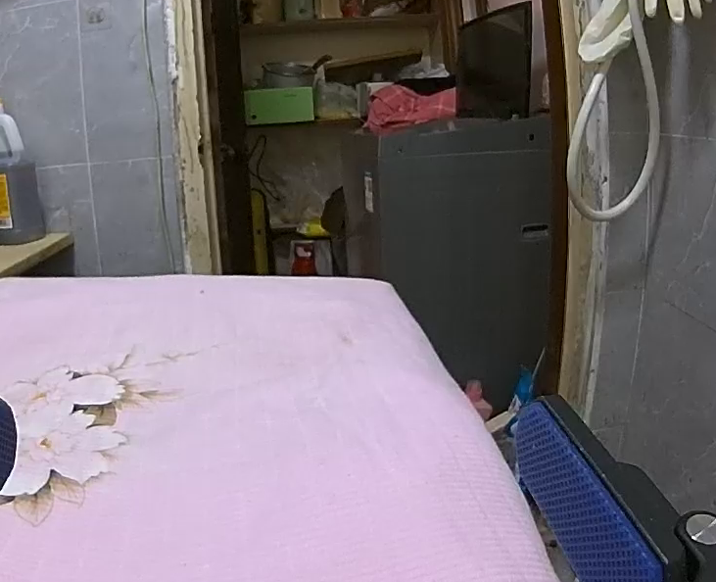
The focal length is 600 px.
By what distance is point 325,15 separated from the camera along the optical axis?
6.842 ft

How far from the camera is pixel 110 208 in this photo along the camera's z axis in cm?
97.2

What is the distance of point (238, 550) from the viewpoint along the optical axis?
0.245m

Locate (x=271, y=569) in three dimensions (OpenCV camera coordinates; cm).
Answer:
(-3.2, 11.8, 23.3)

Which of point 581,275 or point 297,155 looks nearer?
point 581,275

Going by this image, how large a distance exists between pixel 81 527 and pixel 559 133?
3.545ft

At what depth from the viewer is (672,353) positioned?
0.971m

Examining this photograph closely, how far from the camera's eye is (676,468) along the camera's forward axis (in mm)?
941

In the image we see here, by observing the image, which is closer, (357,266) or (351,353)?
(351,353)

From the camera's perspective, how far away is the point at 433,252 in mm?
1414

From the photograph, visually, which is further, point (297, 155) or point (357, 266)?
point (297, 155)

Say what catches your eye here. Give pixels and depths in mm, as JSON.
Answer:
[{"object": "printed white flower", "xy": [70, 423], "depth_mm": 343}]

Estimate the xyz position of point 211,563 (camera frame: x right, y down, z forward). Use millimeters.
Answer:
(-58, 119, 235)

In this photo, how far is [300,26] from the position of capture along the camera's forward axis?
6.798ft

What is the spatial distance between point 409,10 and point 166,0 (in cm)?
145.2

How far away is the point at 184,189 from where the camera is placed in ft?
3.224

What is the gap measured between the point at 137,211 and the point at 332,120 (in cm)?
128.3

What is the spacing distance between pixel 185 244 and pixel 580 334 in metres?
0.766
